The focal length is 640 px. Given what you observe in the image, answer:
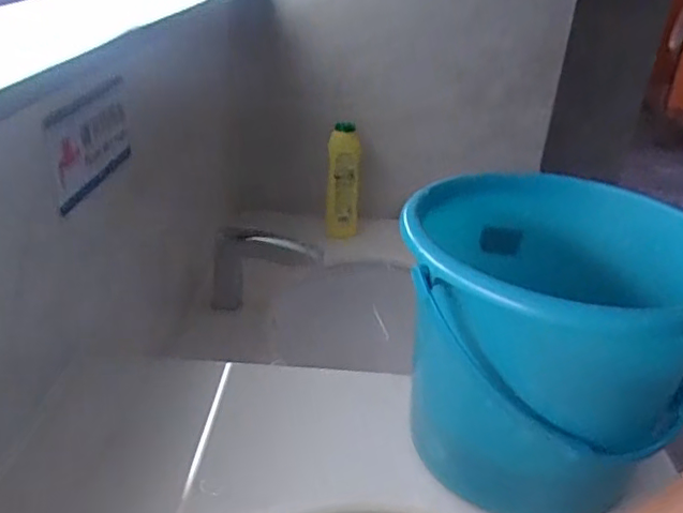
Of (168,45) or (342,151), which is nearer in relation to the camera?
(168,45)

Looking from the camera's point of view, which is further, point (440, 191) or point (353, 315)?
point (353, 315)

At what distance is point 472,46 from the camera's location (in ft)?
3.98

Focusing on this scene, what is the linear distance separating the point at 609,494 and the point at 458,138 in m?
0.94

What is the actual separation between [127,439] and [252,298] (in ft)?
1.66

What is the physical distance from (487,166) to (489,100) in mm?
148

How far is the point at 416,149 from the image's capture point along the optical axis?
4.536 feet

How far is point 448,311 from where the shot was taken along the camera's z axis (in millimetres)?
446

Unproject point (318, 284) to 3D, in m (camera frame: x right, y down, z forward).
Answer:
(-0.043, 0.053, 1.209)

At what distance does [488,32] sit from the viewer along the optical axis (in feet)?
3.96

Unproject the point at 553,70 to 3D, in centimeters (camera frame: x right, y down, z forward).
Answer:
(41.3, -36.3, 124.0)

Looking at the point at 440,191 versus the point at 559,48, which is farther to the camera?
the point at 559,48

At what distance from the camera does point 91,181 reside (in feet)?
2.16

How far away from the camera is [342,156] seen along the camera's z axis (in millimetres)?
1292

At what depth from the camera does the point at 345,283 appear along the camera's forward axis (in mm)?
1241

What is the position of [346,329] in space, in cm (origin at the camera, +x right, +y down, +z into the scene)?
(1.1, 14.7, 127.5)

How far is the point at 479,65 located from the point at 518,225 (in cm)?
72.2

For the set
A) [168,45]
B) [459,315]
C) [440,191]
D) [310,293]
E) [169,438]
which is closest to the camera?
[459,315]

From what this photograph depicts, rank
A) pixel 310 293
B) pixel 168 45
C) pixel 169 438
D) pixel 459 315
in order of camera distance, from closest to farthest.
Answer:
1. pixel 459 315
2. pixel 169 438
3. pixel 168 45
4. pixel 310 293

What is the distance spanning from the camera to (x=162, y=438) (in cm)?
65.7

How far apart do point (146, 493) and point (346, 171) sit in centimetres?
81.2

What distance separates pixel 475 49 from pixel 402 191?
1.075 feet

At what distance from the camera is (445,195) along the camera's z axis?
0.56 meters
